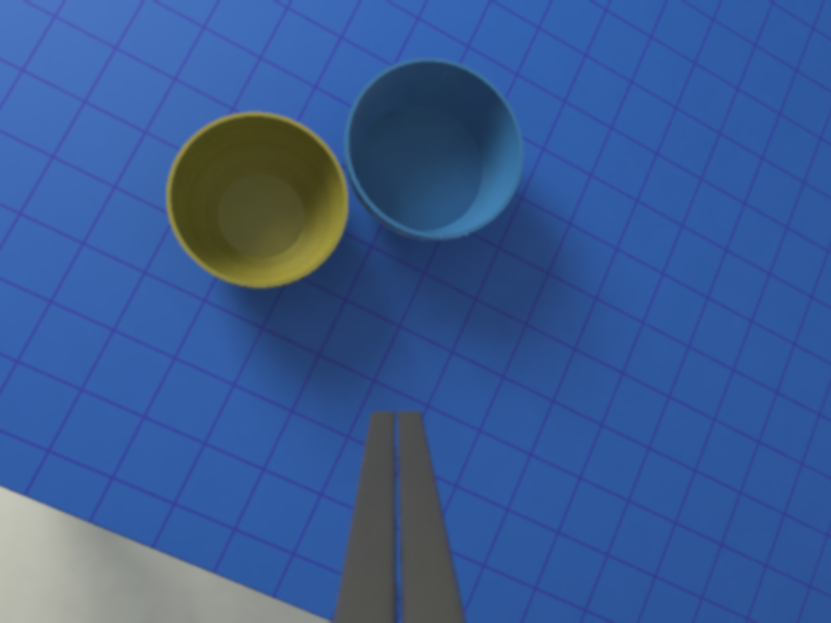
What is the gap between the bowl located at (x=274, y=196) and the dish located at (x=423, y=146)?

0.004 meters

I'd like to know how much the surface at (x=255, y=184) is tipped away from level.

1°

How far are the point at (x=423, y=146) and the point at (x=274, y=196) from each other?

0.129 meters

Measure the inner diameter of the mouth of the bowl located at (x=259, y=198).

0.119 meters

